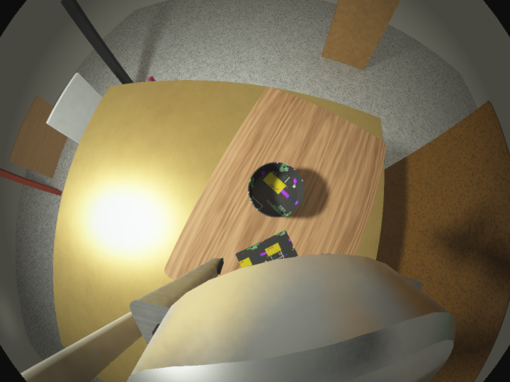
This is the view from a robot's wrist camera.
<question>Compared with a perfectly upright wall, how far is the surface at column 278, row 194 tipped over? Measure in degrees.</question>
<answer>90</answer>
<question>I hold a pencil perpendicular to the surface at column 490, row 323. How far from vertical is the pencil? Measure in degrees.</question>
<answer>90</answer>
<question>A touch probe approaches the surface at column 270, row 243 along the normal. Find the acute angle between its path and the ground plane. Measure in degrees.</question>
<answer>76</answer>
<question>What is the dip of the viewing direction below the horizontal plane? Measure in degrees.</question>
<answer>77</answer>
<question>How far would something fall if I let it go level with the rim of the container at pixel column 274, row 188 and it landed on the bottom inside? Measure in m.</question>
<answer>0.040</answer>
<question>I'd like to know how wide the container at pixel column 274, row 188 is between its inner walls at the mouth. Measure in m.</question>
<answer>0.102</answer>
